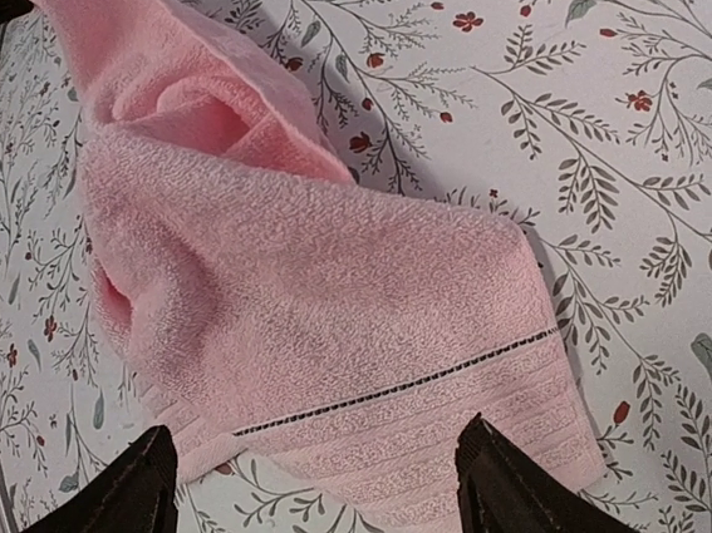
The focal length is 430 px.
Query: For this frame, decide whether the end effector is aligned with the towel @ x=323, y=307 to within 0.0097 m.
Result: no
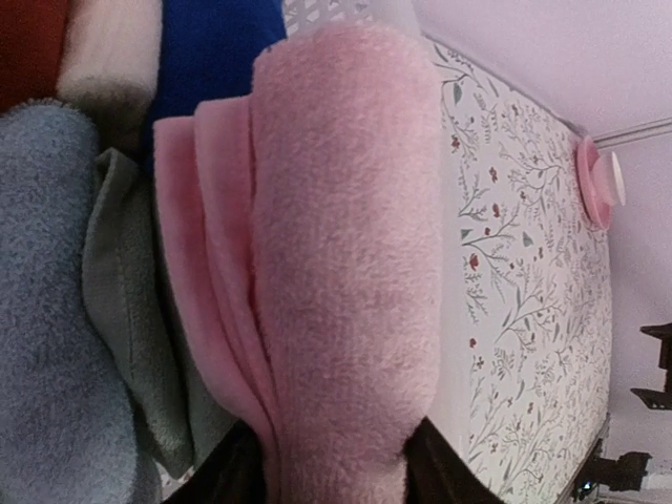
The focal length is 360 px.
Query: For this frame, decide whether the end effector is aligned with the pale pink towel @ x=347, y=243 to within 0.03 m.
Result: no
